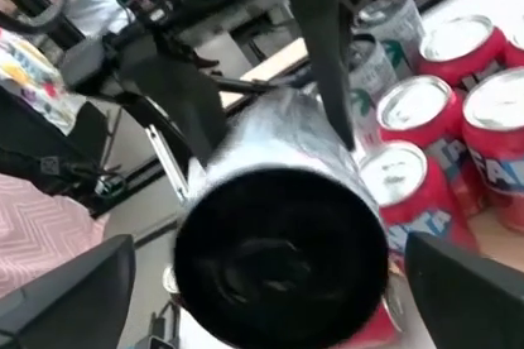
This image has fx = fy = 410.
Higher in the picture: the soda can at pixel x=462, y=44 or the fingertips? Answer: The soda can at pixel x=462, y=44.
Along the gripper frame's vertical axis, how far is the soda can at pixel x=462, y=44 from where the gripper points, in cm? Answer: Up 4.6 cm.
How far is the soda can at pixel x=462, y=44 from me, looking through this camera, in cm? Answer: 31.7 cm.
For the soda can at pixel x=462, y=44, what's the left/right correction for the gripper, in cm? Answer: Right 16.7 cm.
